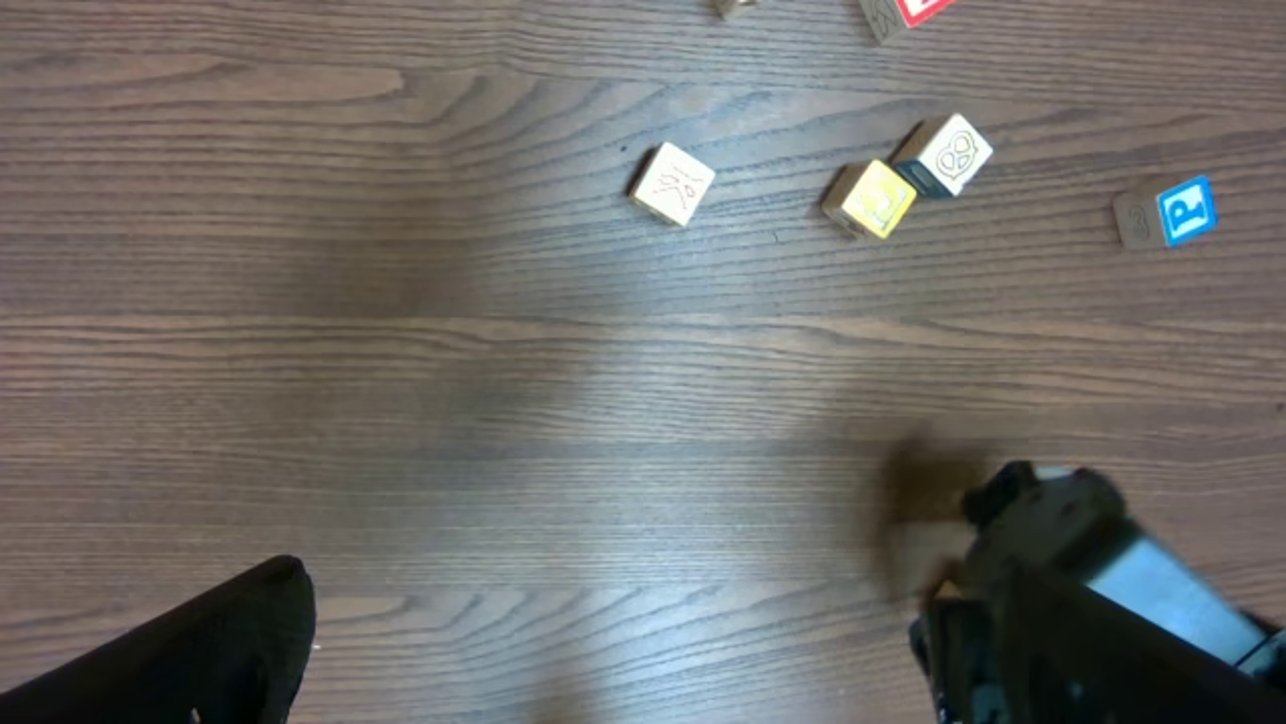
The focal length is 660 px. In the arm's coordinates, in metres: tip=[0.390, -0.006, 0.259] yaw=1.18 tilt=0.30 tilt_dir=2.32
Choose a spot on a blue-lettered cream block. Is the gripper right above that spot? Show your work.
Blue-lettered cream block: at (1168, 212)
Going straight down, the gripper lands at: (581, 335)
Offset right in the picture ~ 0.314 m
Offset up in the picture ~ 0.069 m
Picture right, in the arm's axes = (cos(yaw), sin(yaw)) = (cos(1.18), sin(1.18)) = (0.381, 0.925)
Picture up, in the arm's axes = (-sin(yaw), cos(yaw)) = (-0.925, 0.381)
Move = offset right * picture right + offset up * picture up = 0.314 * (0.381, 0.925) + 0.069 * (-0.925, 0.381) = (0.056, 0.317) m
Goal = tip + move = (0.390, -0.006) + (0.056, 0.317) = (0.446, 0.311) m
Length of the move = sqrt(0.056**2 + 0.317**2) = 0.322 m
Lined up (within 0.02 m)? 0.322 >= 0.02, so no
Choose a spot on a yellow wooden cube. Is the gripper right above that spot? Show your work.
Yellow wooden cube: at (869, 200)
Going straight down, the gripper lands at: (581, 335)
Offset right in the picture ~ 0.143 m
Offset up in the picture ~ 0.072 m
Picture right, in the arm's axes = (cos(yaw), sin(yaw)) = (cos(1.18), sin(1.18)) = (0.381, 0.925)
Picture up, in the arm's axes = (-sin(yaw), cos(yaw)) = (-0.925, 0.381)
Move = offset right * picture right + offset up * picture up = 0.143 * (0.381, 0.925) + 0.072 * (-0.925, 0.381) = (-0.012, 0.160) m
Goal = tip + move = (0.390, -0.006) + (-0.012, 0.160) = (0.378, 0.154) m
Length of the move = sqrt((-0.012)**2 + 0.160**2) = 0.160 m
Lined up (within 0.02 m)? 0.160 >= 0.02, so no
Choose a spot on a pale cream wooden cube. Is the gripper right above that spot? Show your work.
Pale cream wooden cube: at (676, 179)
Going straight down, the gripper lands at: (581, 335)
Offset right in the picture ~ 0.045 m
Offset up in the picture ~ 0.079 m
Picture right, in the arm's axes = (cos(yaw), sin(yaw)) = (cos(1.18), sin(1.18)) = (0.381, 0.925)
Picture up, in the arm's axes = (-sin(yaw), cos(yaw)) = (-0.925, 0.381)
Move = offset right * picture right + offset up * picture up = 0.045 * (0.381, 0.925) + 0.079 * (-0.925, 0.381) = (-0.056, 0.072) m
Goal = tip + move = (0.390, -0.006) + (-0.056, 0.072) = (0.334, 0.066) m
Length of the move = sqrt((-0.056)**2 + 0.072**2) = 0.091 m
Lined up (within 0.02 m)? 0.091 >= 0.02, so no
